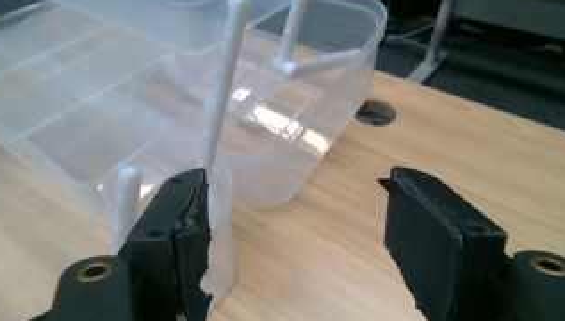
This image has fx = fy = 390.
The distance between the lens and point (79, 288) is 2.4 inches.
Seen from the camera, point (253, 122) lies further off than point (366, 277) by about 5.0 inches.
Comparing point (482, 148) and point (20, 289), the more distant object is point (482, 148).
